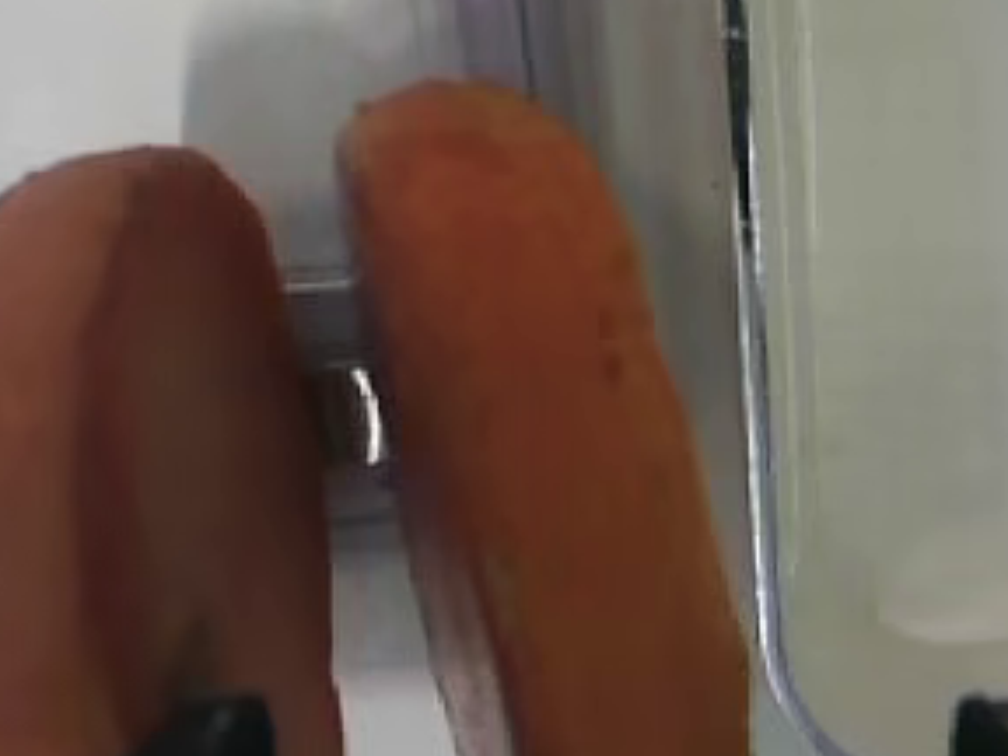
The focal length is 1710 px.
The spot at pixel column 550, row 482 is 8.9 cm above the table.
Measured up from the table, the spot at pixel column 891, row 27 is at 0.0 cm.
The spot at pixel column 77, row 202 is 5.8 cm above the table.
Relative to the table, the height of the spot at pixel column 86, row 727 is 9.4 cm.
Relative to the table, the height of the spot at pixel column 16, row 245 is 6.5 cm.
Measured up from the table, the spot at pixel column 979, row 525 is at 0.0 cm.
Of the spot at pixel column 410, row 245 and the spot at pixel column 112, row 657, the spot at pixel column 410, row 245 is lower.
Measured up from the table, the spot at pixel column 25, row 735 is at 9.6 cm.
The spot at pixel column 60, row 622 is 9.2 cm above the table.
